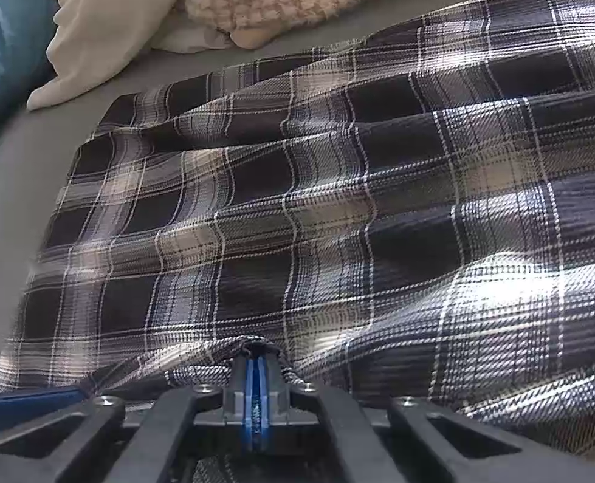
<question>I need to know which is nearer the camera, point x=139, y=462 or point x=287, y=98.</question>
<answer>Point x=139, y=462</answer>
<question>4 inches — is point x=443, y=13 closer than that to the camera?</question>
<answer>No</answer>
<question>Tell me whether point x=363, y=461 is closer to the camera than point x=270, y=91.</question>
<answer>Yes</answer>
<question>distance from camera to point x=389, y=430? No need to be exact.</question>
<answer>3 inches</answer>
<question>how far is point x=270, y=91 from point x=139, y=462 in real life
No need to be exact.</question>
<answer>8 inches</answer>
<question>Please tell me the depth of point x=400, y=418 as seen from the camera. No need to be exact.</question>
<answer>3 inches</answer>
